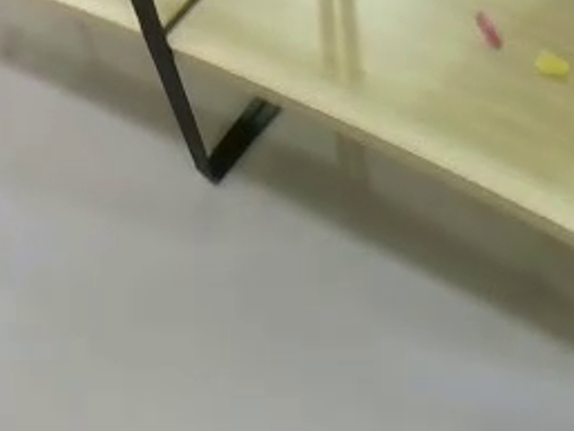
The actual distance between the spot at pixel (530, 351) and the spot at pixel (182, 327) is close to 25.4 cm.
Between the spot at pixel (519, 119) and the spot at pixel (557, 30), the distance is 7.8 cm.
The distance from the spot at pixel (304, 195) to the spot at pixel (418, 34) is 18.4 cm.
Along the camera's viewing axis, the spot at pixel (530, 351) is 54.3 cm out.
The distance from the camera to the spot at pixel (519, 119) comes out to 45.1 cm.
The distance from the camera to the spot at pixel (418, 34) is 49.3 cm.
